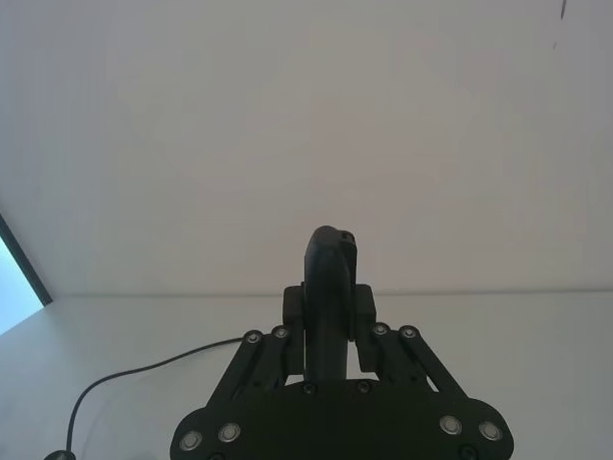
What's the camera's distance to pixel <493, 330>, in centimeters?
I'd estimate 46.1 cm.

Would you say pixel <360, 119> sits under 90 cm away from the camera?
Yes

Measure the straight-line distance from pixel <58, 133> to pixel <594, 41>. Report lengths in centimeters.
Estimated: 75.0 cm.

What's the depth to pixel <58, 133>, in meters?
Around 0.652 m.

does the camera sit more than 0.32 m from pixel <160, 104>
Yes

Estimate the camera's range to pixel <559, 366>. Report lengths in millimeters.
Close to 395 mm.

